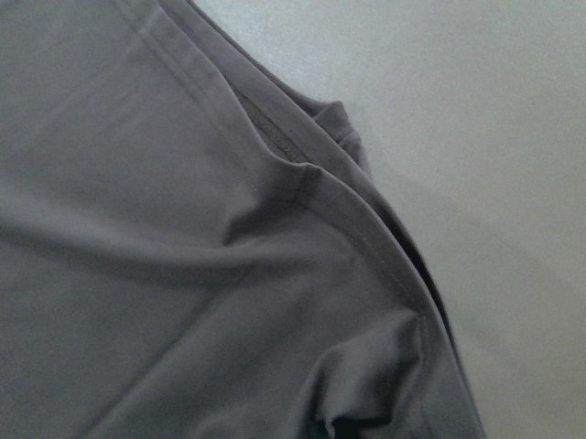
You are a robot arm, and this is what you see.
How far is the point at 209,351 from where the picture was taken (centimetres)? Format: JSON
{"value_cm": 19.2}
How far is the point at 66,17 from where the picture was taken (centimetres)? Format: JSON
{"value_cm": 26.2}
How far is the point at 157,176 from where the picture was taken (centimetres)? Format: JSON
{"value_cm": 22.3}
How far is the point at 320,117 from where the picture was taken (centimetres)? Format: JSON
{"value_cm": 21.6}
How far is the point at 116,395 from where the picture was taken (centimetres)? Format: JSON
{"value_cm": 19.6}
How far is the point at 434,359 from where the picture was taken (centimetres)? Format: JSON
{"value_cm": 17.0}
